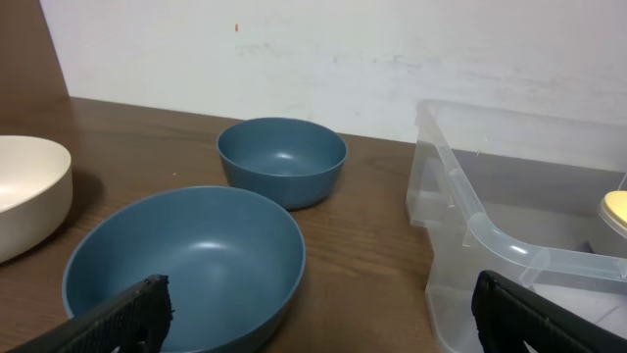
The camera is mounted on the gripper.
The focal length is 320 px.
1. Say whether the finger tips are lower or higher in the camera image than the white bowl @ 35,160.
lower
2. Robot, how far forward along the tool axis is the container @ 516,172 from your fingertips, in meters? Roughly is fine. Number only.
0.31
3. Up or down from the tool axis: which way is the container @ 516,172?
down
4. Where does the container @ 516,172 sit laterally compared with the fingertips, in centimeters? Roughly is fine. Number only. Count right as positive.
27
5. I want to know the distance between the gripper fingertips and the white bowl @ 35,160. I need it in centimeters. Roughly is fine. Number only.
40
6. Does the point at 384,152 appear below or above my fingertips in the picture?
above
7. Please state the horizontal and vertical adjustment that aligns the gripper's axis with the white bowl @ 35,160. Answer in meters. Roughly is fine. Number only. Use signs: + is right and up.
-0.31, -0.06
